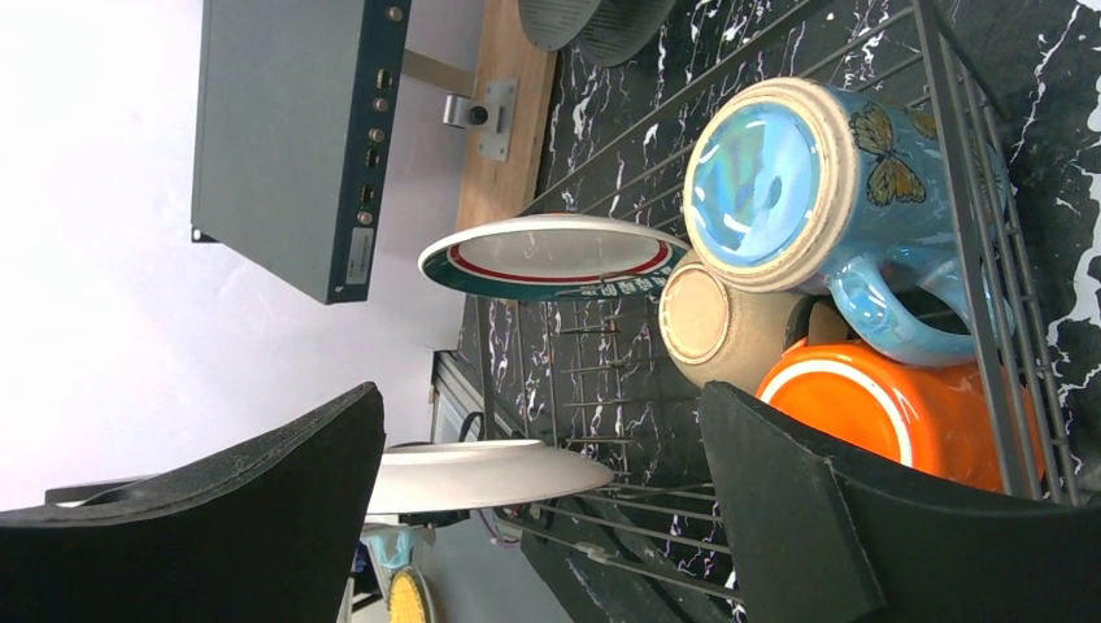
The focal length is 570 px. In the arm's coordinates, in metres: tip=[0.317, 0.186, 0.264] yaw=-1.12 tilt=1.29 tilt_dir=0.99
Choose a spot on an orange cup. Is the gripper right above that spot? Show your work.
Orange cup: pixel (892, 408)
Where the gripper would land: (842, 377)
Error right in the image ≈ 0.019 m
Error up in the image ≈ -0.011 m
Image right, in the arm's axes = (cos(yaw), sin(yaw)) = (cos(-1.12), sin(-1.12)) = (0.436, -0.900)
Image up, in the arm's axes = (-sin(yaw), cos(yaw)) = (0.900, 0.436)
Move = error right · image right + error up · image up = 0.019 · (0.436, -0.900) + (-0.011) · (0.900, 0.436) = (-0.002, -0.022) m
Target = tip + move = (0.317, 0.186) + (-0.002, -0.022) = (0.315, 0.164) m
Length of the move = √((-0.002)² + (-0.022)²) = 0.022 m
Lined up (within 0.02 m)? 0.022 ≥ 0.02, so no
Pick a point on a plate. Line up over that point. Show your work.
Plate: pixel (475, 474)
Where the gripper would land: (842, 377)
Error right in the image ≈ -0.149 m
Error up in the image ≈ -0.051 m
Image right, in the arm's axes = (cos(yaw), sin(yaw)) = (cos(-1.12), sin(-1.12)) = (0.436, -0.900)
Image up, in the arm's axes = (-sin(yaw), cos(yaw)) = (0.900, 0.436)
Move = error right · image right + error up · image up = -0.149 · (0.436, -0.900) + (-0.051) · (0.900, 0.436) = (-0.111, 0.112) m
Target = tip + move = (0.317, 0.186) + (-0.111, 0.112) = (0.206, 0.298) m
Length of the move = √((-0.111)² + 0.112²) = 0.158 m
Already lined up (within 0.02 m)? 0.158 ≥ 0.02, so no
